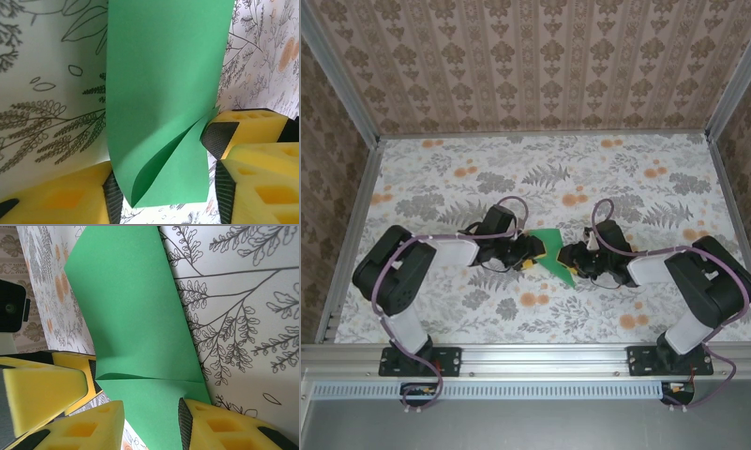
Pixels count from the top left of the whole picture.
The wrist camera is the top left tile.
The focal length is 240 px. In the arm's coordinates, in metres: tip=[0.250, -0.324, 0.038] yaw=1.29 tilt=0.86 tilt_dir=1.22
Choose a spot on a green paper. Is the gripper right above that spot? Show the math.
Green paper: at (169, 57)
Going straight down, the gripper lands at: (142, 152)
Gap right in the picture ≈ 0.017 m
Gap up in the picture ≈ 0.038 m
Picture right, in the arm's axes = (cos(yaw), sin(yaw)) = (cos(1.29), sin(1.29)) = (0.277, 0.961)
Picture up, in the arm's axes = (-sin(yaw), cos(yaw)) = (-0.961, 0.277)
Move = gap right × picture right + gap up × picture up = 0.017 × (0.277, 0.961) + 0.038 × (-0.961, 0.277) = (-0.032, 0.027) m
Target = tip + move = (0.250, -0.324) + (-0.032, 0.027) = (0.218, -0.297) m
Length of the move = √((-0.032)² + 0.027²) = 0.042 m
Lined up (within 0.02 m)? 0.042 ≥ 0.02, so no
